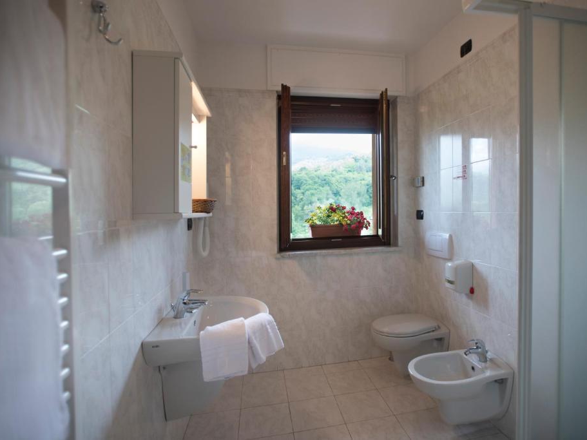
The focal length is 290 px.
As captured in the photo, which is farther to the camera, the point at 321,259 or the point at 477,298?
the point at 321,259

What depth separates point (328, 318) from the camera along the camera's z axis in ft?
8.16

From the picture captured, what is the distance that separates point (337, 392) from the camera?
2110 mm

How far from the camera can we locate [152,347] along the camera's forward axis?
127cm

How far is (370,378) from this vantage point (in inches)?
89.1

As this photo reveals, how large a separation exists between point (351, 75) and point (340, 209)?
1.16m

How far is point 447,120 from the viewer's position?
2148 millimetres

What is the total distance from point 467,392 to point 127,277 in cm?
180

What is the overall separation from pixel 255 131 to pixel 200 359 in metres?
1.73

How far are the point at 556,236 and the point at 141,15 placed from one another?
5.62 feet

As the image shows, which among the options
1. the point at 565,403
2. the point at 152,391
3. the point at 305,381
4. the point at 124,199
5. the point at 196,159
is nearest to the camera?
the point at 565,403

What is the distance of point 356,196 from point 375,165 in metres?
0.34

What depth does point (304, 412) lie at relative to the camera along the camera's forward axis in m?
1.91

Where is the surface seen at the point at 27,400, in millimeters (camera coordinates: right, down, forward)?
(-354, 241, 406)

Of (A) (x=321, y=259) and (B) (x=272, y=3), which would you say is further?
(A) (x=321, y=259)

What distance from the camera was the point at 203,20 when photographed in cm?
213

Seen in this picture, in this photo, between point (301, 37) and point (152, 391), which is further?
point (301, 37)

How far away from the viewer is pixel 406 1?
1912 mm

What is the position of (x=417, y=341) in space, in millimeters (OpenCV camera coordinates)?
(934, 906, 2138)

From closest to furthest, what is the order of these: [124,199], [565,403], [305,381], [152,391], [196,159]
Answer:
1. [565,403]
2. [124,199]
3. [152,391]
4. [196,159]
5. [305,381]

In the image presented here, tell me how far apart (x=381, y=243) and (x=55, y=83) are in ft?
8.13

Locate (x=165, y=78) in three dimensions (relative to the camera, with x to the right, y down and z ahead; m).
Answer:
(-0.51, -0.57, 1.19)

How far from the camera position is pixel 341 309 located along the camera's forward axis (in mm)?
2502
